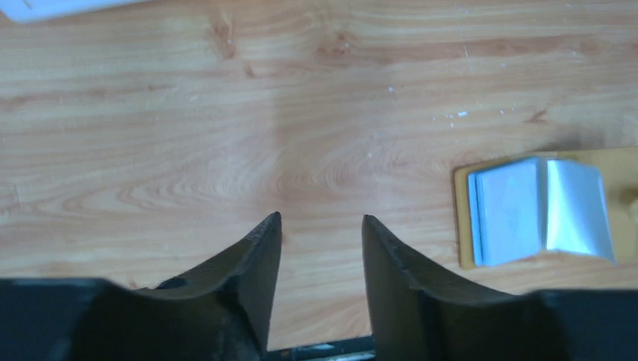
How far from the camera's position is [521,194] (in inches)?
11.78

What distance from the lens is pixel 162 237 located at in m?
0.276

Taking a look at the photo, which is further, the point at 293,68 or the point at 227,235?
the point at 227,235

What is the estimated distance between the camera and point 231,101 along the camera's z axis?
10.22 inches

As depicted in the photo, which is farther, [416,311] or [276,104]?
[276,104]

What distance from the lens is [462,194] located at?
0.989ft

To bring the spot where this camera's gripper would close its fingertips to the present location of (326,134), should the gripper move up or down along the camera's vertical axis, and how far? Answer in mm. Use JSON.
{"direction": "up", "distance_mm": 59}

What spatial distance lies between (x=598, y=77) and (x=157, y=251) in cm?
42.8

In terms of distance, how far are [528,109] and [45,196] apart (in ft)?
1.373

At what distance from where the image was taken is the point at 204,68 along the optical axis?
0.825 ft

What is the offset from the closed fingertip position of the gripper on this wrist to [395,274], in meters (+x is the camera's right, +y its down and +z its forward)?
(0.020, 0.006, -0.064)

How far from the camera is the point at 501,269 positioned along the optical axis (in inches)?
12.98

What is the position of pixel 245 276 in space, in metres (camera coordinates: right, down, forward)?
(-0.020, 0.023, 0.082)

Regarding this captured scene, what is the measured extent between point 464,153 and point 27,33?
35.6 cm

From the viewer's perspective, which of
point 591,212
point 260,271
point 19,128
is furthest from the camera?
point 591,212

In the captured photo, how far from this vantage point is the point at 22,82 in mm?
237

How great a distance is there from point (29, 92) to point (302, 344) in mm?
309

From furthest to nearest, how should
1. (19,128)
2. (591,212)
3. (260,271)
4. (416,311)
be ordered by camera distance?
1. (591,212)
2. (19,128)
3. (260,271)
4. (416,311)

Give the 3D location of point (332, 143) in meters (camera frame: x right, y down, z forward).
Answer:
(0.007, -0.034, 0.278)

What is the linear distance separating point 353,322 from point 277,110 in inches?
8.46

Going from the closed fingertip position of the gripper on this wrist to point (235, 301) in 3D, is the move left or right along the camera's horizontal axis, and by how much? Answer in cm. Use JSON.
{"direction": "left", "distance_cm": 1.8}

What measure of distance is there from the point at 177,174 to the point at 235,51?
0.109m

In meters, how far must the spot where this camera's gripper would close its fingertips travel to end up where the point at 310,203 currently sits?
0.138

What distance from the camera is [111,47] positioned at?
0.240 metres

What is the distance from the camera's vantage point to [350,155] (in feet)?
0.926

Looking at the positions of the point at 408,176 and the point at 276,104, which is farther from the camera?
the point at 408,176

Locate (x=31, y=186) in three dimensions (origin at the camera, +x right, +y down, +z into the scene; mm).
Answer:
(-231, 2, 253)
